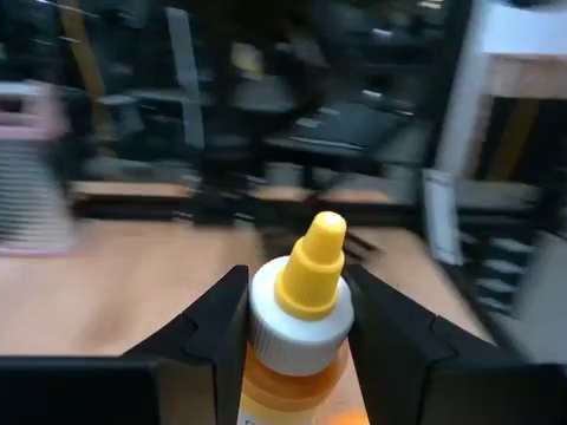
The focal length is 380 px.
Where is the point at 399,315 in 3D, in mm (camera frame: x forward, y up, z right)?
(76, -20, 22)

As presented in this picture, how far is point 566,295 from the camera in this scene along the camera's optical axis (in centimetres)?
203.8

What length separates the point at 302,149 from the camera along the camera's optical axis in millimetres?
936

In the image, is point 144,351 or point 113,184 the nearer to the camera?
point 144,351

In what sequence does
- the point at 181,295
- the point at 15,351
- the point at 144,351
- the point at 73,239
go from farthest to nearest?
the point at 73,239 > the point at 181,295 > the point at 15,351 > the point at 144,351

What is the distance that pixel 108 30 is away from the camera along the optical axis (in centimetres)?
280.4

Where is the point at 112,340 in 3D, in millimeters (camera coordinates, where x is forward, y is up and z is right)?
(418, -145, -194)

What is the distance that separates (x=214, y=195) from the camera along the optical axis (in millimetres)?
690

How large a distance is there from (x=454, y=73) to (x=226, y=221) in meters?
0.437

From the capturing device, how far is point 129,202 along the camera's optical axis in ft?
2.354

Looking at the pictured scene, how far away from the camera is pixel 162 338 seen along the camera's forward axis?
0.063 metres

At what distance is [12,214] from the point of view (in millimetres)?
544

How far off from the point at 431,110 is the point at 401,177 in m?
0.317

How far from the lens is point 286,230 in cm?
62.0

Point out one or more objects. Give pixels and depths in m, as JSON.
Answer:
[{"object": "bottle", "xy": [305, 331], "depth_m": 0.086}]

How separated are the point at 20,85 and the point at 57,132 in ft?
0.248

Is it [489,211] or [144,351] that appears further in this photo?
[489,211]

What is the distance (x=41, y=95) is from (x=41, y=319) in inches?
11.84
